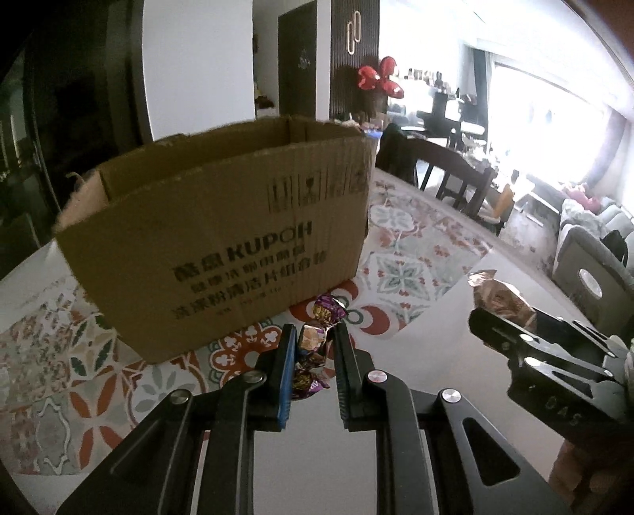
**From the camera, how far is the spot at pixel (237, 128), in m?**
0.224

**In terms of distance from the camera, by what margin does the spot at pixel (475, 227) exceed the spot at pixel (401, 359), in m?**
0.161

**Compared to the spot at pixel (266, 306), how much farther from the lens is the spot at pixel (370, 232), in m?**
0.124

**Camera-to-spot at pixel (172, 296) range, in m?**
0.146

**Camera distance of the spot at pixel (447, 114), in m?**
2.701

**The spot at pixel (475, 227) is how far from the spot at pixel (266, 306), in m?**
0.369

